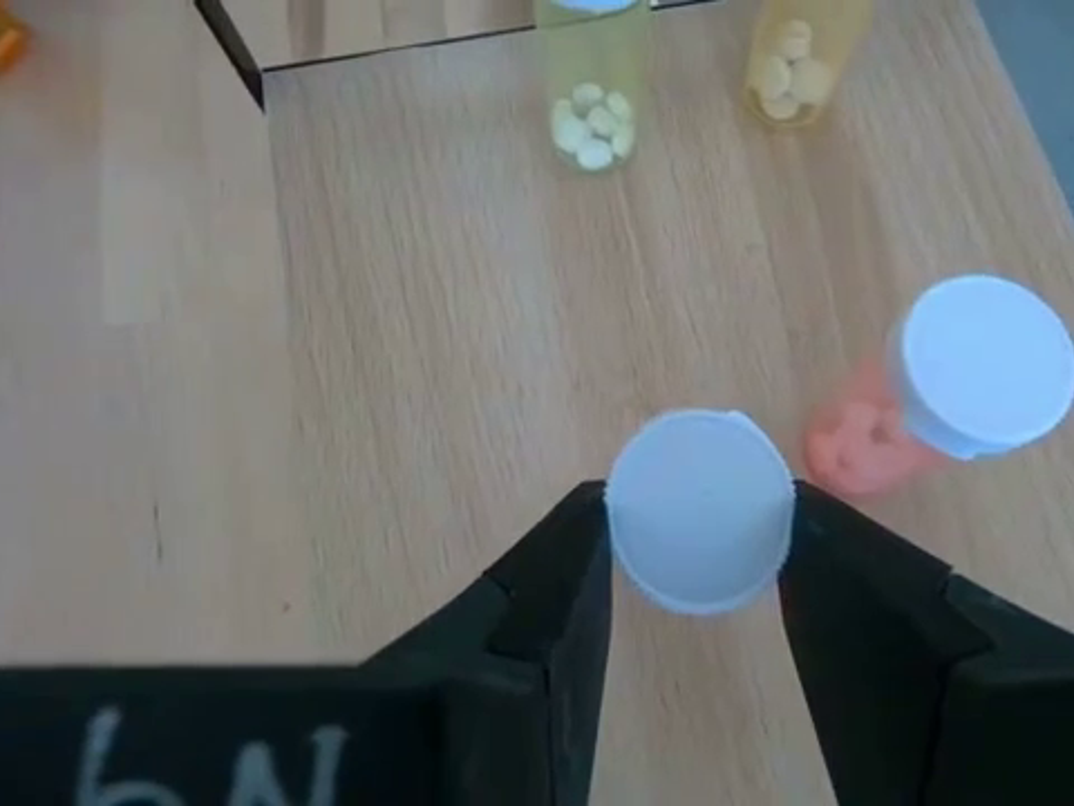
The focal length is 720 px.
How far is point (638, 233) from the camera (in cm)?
17.4
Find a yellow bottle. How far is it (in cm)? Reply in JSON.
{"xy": [808, 75], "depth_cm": 17.3}
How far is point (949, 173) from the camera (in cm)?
18.2
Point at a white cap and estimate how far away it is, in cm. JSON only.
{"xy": [699, 482], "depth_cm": 9.6}
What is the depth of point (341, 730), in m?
0.034
